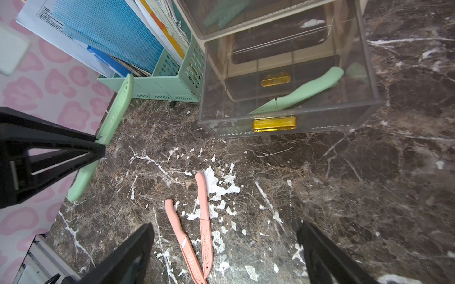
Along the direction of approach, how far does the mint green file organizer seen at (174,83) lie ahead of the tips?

Still 12.4 inches.

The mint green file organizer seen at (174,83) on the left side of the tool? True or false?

true

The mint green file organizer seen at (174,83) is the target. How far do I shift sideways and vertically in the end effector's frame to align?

Shift 4.7 inches left and 1.5 inches up.

